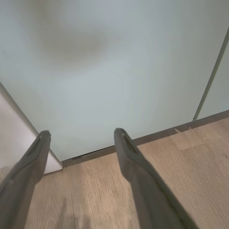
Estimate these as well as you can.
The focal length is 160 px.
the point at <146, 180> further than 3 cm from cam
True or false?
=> true
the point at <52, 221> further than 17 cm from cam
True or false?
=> true
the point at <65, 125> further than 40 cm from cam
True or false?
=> false
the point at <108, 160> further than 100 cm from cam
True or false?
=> false
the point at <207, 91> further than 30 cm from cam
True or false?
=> true
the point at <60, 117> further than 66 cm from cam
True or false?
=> false
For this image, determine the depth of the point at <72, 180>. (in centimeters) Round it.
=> 49 cm
